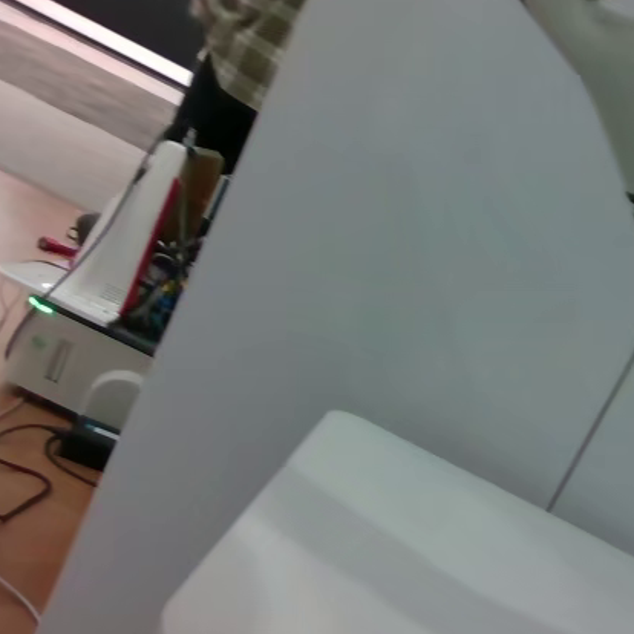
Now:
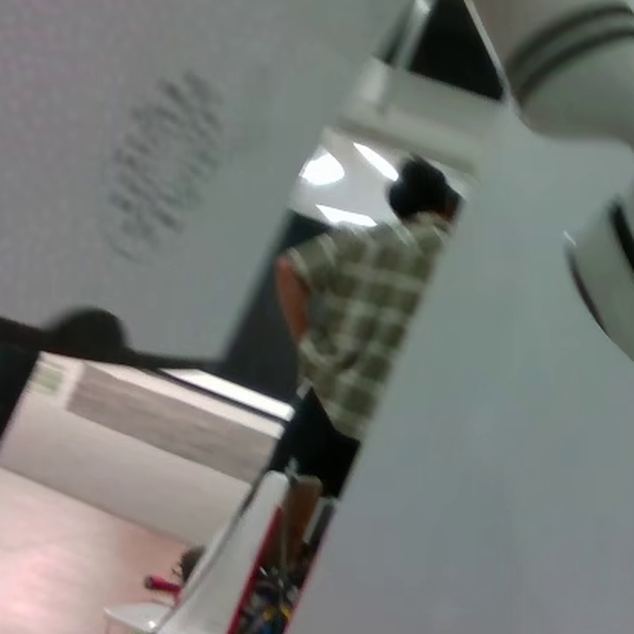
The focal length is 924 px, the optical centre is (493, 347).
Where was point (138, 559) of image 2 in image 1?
[30, 219]
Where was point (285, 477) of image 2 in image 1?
[183, 148]
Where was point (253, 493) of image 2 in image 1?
[149, 162]
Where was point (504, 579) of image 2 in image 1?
[401, 271]
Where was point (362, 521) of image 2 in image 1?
[257, 200]
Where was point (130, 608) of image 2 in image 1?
[23, 267]
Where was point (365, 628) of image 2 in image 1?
[259, 306]
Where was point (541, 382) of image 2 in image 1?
[455, 70]
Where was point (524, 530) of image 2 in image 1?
[424, 225]
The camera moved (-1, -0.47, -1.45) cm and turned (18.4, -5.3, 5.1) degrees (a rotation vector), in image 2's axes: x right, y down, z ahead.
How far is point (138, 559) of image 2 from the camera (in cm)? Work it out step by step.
Same point in image 1: (30, 219)
Lens distortion: too large to triangulate
Estimated depth ~ 256.3 cm
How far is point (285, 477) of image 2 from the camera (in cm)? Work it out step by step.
Same point in image 1: (183, 148)
Lens distortion: small
With the camera's turn undone = (183, 148) rotated by (-18.4, 5.3, -5.1) degrees = (276, 473)
Parallax in x = 276 - 285 = -9 px, too small to triangulate
Estimated depth ~ 182.4 cm
